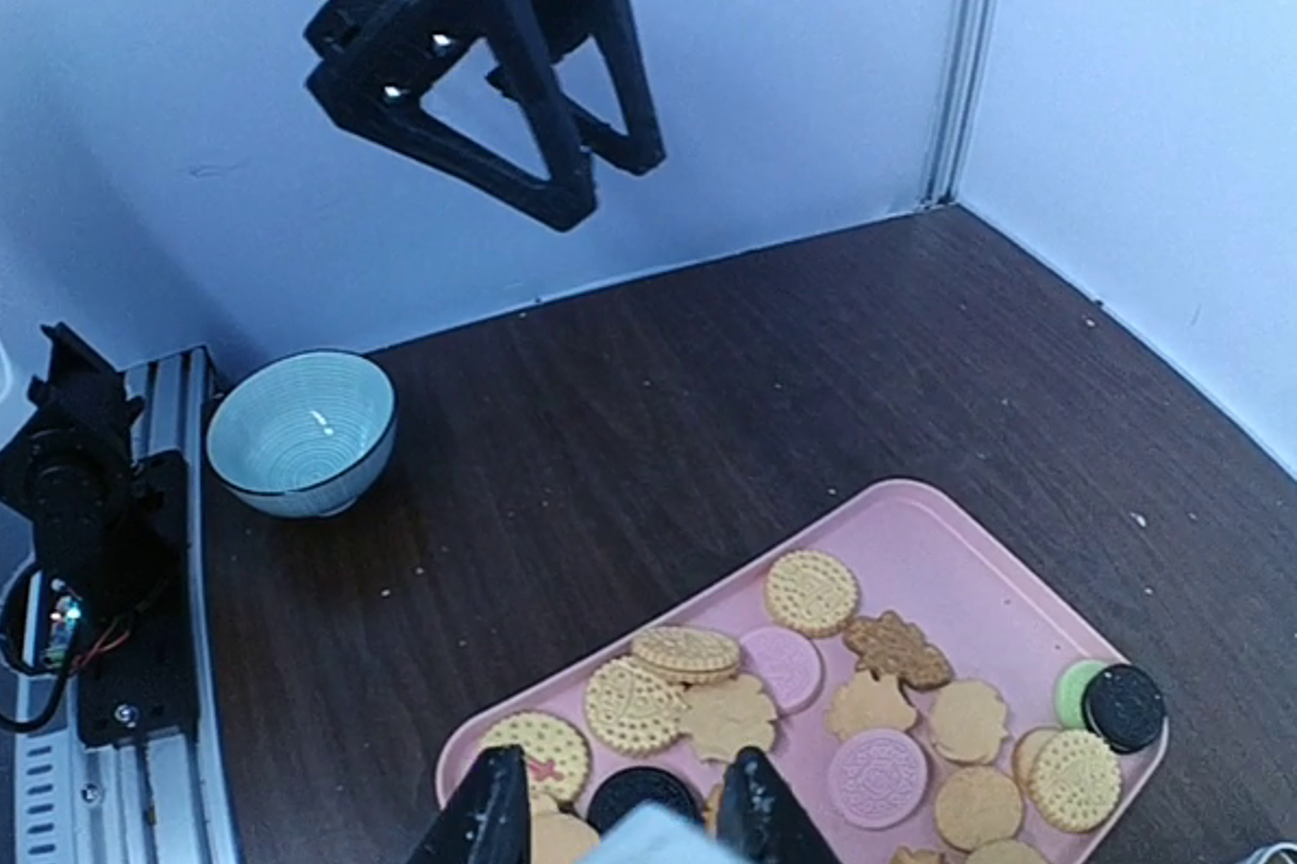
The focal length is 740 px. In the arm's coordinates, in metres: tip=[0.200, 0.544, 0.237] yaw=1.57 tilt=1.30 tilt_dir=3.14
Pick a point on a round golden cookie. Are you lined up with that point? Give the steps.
Round golden cookie: at (810, 586)
Where the gripper would land if it went straight down: below the picture
Error right in the picture ~ 0.092 m
Error up in the picture ~ 0.169 m
Picture right, in the arm's axes = (cos(yaw), sin(yaw)) = (cos(1.57), sin(1.57)) = (0.001, 1.000)
Picture up, in the arm's axes = (-sin(yaw), cos(yaw)) = (-1.000, 0.001)
Move = error right * picture right + error up * picture up = 0.092 * (0.001, 1.000) + 0.169 * (-1.000, 0.001) = (-0.169, 0.092) m
New position = tip + move = (0.200, 0.544) + (-0.169, 0.092) = (0.031, 0.636) m
Length of the move = sqrt((-0.169)**2 + 0.092**2) = 0.192 m
Lined up (within 0.02 m)? 0.192 >= 0.02, so no
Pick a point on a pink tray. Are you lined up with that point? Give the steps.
Pink tray: at (921, 558)
Where the gripper would land if it went straight down: below the picture
Error right in the picture ~ 0.161 m
Error up in the picture ~ 0.187 m
Picture right, in the arm's axes = (cos(yaw), sin(yaw)) = (cos(1.57), sin(1.57)) = (0.001, 1.000)
Picture up, in the arm's axes = (-sin(yaw), cos(yaw)) = (-1.000, 0.001)
Move = error right * picture right + error up * picture up = 0.161 * (0.001, 1.000) + 0.187 * (-1.000, 0.001) = (-0.187, 0.161) m
New position = tip + move = (0.200, 0.544) + (-0.187, 0.161) = (0.013, 0.705) m
Length of the move = sqrt((-0.187)**2 + 0.161**2) = 0.247 m
Lined up (within 0.02 m)? 0.247 >= 0.02, so no
